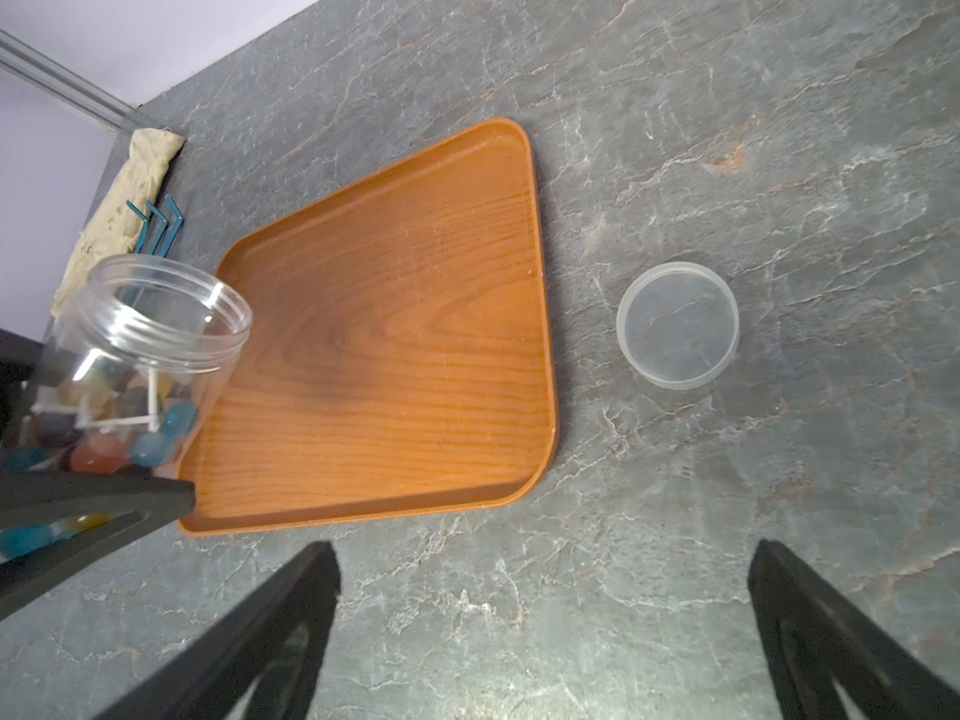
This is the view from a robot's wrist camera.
> With 30 centimeters more along my pointing direction, would I still be short of the orange wooden tray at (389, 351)?
no
> Is the orange wooden tray positioned to the left or right of the gripper in this frame?
left
